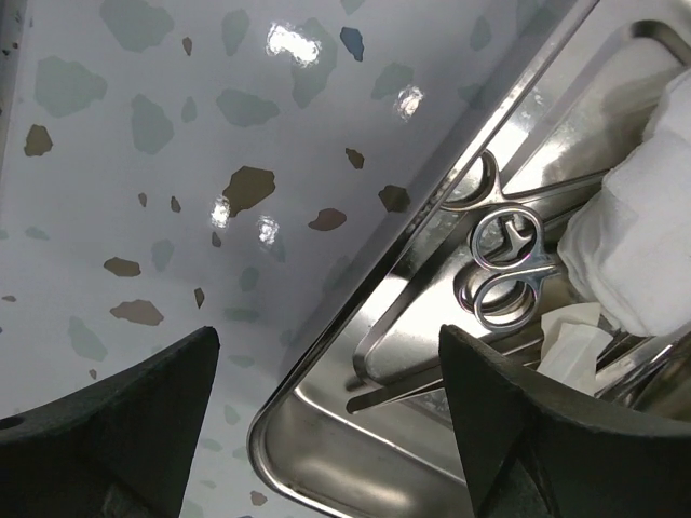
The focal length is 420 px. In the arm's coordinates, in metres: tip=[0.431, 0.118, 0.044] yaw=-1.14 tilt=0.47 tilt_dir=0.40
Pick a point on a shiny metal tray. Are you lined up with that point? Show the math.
Shiny metal tray: at (572, 118)
Where the gripper would land: (330, 298)
Offset right in the picture: about 0.088 m
Offset up in the picture: about 0.071 m
Picture right, in the arm's axes = (cos(yaw), sin(yaw)) = (cos(-1.14), sin(-1.14)) = (0.418, -0.909)
Picture up, in the arm's axes = (-sin(yaw), cos(yaw)) = (0.909, 0.418)
Move = offset right * picture right + offset up * picture up = 0.088 * (0.418, -0.909) + 0.071 * (0.909, 0.418) = (0.101, -0.050) m
New position = tip + move = (0.431, 0.118) + (0.101, -0.050) = (0.532, 0.068) m
Distance to move = sqrt(0.101^2 + (-0.050)^2) = 0.113 m
Lined up (within 0.02 m)? 0.113 >= 0.02, so no
